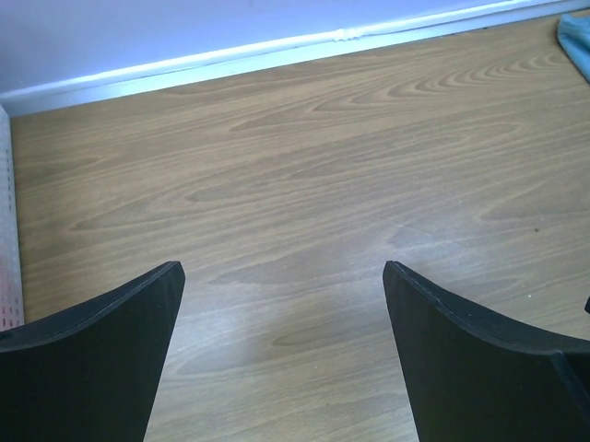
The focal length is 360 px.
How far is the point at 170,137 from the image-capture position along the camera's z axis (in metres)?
0.404

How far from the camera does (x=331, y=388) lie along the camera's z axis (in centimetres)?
34.6

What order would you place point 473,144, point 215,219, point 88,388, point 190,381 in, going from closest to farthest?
point 88,388 < point 190,381 < point 215,219 < point 473,144

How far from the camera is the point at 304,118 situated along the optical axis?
0.416 meters

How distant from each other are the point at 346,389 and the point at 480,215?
234 millimetres

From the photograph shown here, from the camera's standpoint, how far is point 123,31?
0.377m

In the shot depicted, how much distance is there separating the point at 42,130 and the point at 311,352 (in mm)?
382

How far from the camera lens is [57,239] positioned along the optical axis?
1.220 ft

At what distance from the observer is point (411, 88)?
0.430 m

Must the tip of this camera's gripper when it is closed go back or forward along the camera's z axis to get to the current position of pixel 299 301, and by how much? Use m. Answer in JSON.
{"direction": "forward", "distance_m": 0.216}

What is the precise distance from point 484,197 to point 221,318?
312 millimetres

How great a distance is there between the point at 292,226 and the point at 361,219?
0.245 ft

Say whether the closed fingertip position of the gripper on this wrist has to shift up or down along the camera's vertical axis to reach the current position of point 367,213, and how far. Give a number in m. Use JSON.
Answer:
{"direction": "up", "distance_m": 0.032}

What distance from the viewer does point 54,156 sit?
0.394 metres

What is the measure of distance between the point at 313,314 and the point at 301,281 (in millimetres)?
35

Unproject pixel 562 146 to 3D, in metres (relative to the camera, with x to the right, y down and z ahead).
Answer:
(0.311, -0.092, 0.418)

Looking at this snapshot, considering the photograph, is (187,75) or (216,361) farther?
(187,75)

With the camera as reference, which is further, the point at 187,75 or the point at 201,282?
the point at 187,75

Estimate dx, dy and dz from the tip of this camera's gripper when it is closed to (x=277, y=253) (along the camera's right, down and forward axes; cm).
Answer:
(-1.5, 1.1, 22.7)

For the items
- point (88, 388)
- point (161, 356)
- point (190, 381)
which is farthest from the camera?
point (190, 381)

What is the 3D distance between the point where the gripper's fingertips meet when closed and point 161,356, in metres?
0.055

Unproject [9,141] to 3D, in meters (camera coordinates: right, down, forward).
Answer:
(-0.301, -0.088, 0.374)

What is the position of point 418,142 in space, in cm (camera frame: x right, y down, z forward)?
(13.8, -9.6, 41.3)

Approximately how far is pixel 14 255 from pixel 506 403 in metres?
0.421

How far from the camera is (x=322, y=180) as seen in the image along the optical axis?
1.305 ft

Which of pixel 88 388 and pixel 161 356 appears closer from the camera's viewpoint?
pixel 88 388

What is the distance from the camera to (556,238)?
1.281 feet
